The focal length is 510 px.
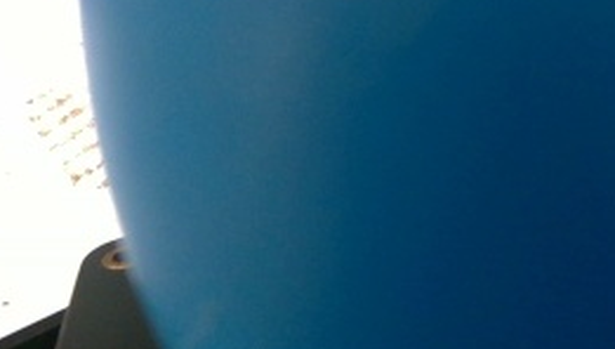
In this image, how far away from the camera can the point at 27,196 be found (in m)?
0.21

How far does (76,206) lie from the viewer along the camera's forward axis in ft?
0.67

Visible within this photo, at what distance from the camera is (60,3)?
0.29 metres

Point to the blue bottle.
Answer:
(491,121)

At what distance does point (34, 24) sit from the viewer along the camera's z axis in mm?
276

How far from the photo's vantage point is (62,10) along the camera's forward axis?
28.2cm

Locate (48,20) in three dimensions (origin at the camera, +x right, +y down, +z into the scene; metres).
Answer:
(-0.137, -0.082, 0.277)

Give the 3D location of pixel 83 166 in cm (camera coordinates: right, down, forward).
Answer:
(-8.9, -0.4, 21.5)

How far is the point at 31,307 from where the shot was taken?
0.18m

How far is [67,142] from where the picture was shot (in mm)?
223

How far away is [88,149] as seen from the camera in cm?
22.0
